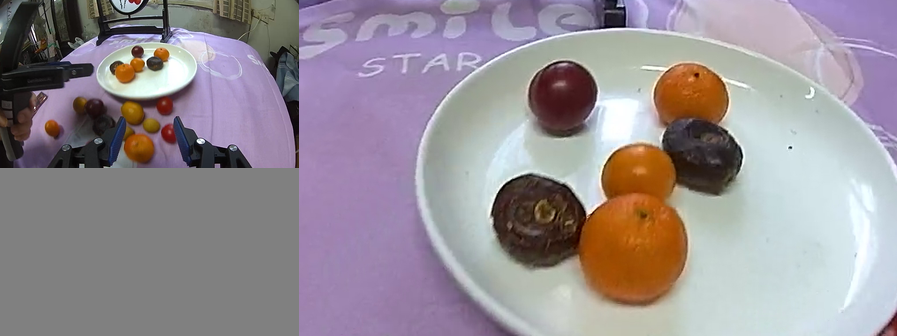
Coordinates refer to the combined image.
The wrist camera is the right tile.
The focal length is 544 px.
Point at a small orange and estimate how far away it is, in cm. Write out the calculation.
Location: (692, 93)
Edges: (653, 95), (728, 91)
Size in the image = √((728 - 653)² + (95 - 91)²) = 75 px
Physical size ≈ 4.5 cm
Depth = focal length × physical size / size in the image = 544 × 4.5 / 75 = 32.6 cm
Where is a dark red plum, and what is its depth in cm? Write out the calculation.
Location: (560, 97)
Edges: (548, 66), (579, 128)
Size in the image = √((579 - 548)² + (128 - 66)²) = 69 px
Physical size ≈ 3.9 cm
Depth = focal length × physical size / size in the image = 544 × 3.9 / 69 = 30.7 cm
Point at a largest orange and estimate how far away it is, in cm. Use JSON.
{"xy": [631, 248], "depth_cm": 21.7}
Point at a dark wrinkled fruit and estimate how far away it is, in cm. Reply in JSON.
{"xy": [703, 153], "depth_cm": 27.7}
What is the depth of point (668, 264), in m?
0.223
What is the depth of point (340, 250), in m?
0.248
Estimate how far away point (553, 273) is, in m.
0.244
